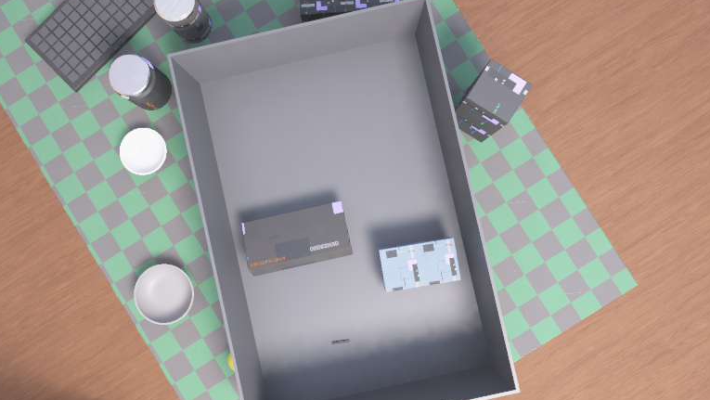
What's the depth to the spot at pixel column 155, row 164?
105.9 centimetres.
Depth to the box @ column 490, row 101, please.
87.3 centimetres.
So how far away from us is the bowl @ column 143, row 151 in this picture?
106.4 centimetres.
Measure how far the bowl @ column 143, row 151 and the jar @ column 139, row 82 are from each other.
14.9 centimetres.
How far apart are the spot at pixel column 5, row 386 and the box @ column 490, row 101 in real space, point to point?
175.7 centimetres.
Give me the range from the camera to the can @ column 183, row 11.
95.6 centimetres.
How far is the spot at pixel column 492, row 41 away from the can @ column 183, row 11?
117.7 centimetres.
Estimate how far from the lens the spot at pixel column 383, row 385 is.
104.1 centimetres.
